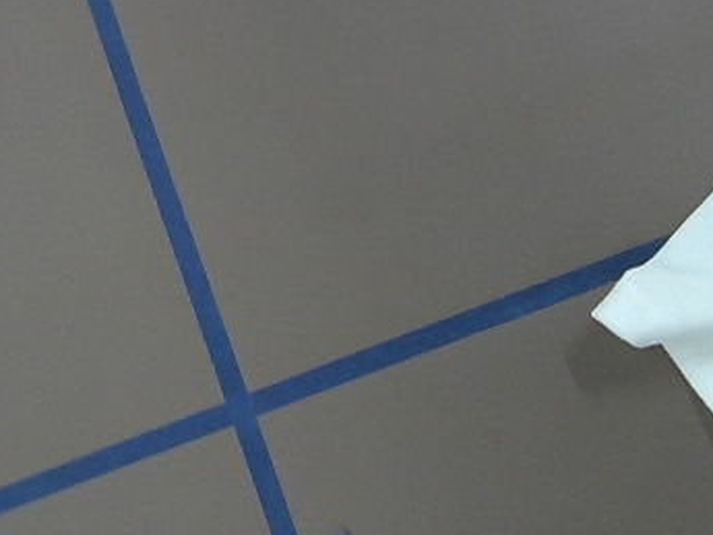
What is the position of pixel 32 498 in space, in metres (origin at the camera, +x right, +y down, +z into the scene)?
(-0.135, 0.097, 0.395)

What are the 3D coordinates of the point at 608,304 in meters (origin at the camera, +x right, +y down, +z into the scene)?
(0.097, 0.014, 0.386)

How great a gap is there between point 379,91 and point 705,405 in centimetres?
18.2

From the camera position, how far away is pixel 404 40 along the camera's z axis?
0.413 metres

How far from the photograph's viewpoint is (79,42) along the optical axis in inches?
16.27

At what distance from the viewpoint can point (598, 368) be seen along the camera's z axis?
0.401 meters

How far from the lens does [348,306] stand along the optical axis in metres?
0.402

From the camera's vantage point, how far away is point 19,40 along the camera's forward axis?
0.414 meters

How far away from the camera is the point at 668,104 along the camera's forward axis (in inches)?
16.13

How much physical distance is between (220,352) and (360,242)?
2.93 inches

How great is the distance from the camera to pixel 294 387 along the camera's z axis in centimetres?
39.9

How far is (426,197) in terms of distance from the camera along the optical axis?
0.406 m

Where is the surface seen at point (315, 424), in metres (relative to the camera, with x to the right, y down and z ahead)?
(-0.017, 0.064, 0.398)

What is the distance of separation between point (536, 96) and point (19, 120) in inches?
8.81

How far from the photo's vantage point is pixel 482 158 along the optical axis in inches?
16.05

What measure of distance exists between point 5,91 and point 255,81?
0.112m

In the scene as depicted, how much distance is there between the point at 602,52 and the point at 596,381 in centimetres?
13.6

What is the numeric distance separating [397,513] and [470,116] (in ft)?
0.543
